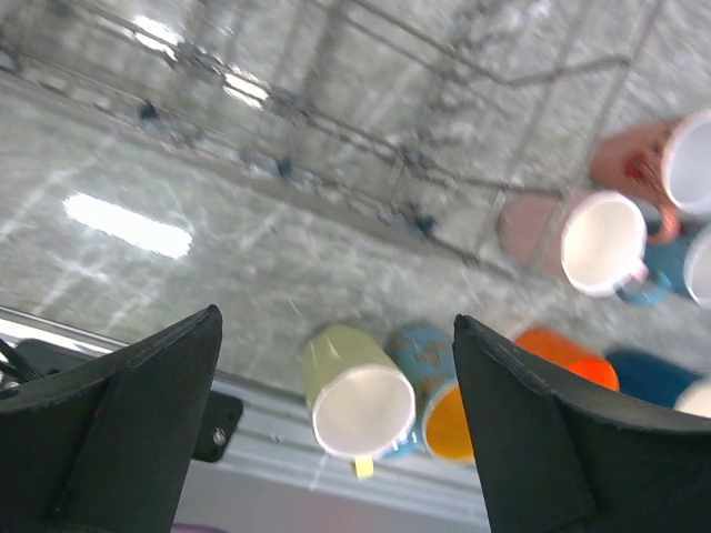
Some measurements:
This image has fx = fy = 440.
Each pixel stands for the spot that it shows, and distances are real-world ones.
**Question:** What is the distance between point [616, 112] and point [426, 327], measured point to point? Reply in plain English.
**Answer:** The distance from point [616, 112] to point [426, 327] is 11.9 in.

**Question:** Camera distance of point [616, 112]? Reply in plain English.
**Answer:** Point [616, 112] has a depth from the camera of 17.9 in.

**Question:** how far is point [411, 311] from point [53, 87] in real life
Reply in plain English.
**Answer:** Going straight from point [53, 87] to point [411, 311] covers 14.1 in.

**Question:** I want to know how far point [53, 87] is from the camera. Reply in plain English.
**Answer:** The estimated depth of point [53, 87] from the camera is 12.6 in.

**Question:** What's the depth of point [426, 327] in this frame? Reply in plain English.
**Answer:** From the lens, point [426, 327] is about 18.0 in away.

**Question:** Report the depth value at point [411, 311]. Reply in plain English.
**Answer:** Point [411, 311] is at a depth of 17.7 in.

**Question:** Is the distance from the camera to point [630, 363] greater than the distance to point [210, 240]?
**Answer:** yes

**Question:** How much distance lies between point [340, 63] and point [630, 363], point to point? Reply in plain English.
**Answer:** Measured point to point, point [340, 63] and point [630, 363] are 18.0 in apart.

